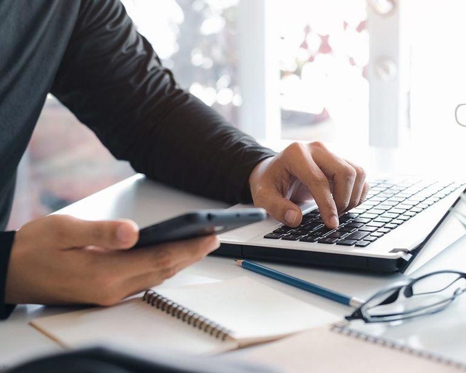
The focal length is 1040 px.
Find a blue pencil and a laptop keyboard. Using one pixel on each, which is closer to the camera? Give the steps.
Blue pencil: pixel (301, 283), depth ≈ 92.1 cm
Laptop keyboard: pixel (369, 213), depth ≈ 108.5 cm
Depths: 92.1 < 108.5
Closer to the camera: blue pencil
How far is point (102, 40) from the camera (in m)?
1.42
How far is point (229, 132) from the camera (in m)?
1.36
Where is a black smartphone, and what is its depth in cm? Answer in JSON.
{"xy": [198, 224], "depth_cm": 79.7}
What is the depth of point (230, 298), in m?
0.89
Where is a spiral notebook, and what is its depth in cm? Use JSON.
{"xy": [190, 318], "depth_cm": 84.6}
